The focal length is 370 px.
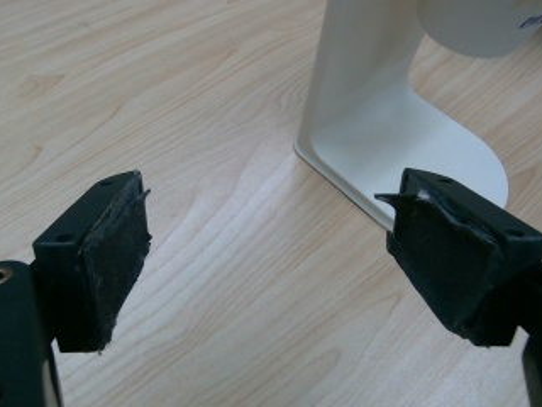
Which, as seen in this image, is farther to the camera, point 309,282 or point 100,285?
point 309,282

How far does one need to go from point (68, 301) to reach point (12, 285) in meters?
0.01

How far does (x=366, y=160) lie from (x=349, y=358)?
12.4 centimetres

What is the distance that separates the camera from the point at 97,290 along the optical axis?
0.07 m

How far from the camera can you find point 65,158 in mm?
246

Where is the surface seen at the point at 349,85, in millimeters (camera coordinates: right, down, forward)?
(48, -73, 230)

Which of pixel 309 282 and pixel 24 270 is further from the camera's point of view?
pixel 309 282

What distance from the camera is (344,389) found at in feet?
0.60

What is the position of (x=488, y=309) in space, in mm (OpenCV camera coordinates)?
(45, 22, 79)

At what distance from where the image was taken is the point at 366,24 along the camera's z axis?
0.653 feet

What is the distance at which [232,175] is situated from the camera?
0.811 feet

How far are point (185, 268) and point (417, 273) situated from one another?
142 millimetres

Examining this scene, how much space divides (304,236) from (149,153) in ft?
0.40

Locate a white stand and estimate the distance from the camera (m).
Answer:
(371,119), 0.264 m

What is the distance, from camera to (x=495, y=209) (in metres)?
0.09

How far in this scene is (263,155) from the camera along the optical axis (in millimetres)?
258

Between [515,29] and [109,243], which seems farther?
[515,29]

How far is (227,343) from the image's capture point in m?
0.19
